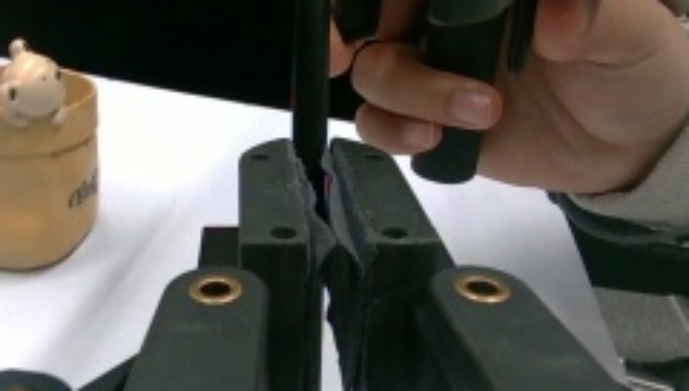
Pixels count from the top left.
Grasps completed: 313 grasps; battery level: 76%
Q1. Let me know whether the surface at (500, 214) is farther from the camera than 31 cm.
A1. Yes

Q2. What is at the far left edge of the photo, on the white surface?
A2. It is a tan cup-like container with a small animal figure on its rim.

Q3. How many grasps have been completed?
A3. 313 grasps

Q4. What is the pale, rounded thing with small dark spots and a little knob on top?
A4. It is a small animal figurine.

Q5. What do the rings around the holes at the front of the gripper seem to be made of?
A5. They seem to be made of brass or a similar gold-coloured metal.

